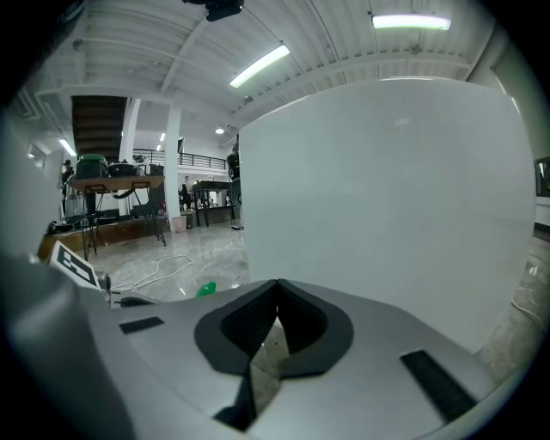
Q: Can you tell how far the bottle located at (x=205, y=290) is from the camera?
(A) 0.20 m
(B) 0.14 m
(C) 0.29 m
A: (A) 0.20 m
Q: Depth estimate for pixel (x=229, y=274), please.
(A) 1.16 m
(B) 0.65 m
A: (B) 0.65 m
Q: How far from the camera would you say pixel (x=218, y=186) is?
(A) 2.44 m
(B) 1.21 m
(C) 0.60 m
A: (A) 2.44 m
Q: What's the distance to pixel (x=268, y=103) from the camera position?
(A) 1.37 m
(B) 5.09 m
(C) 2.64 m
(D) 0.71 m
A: (C) 2.64 m
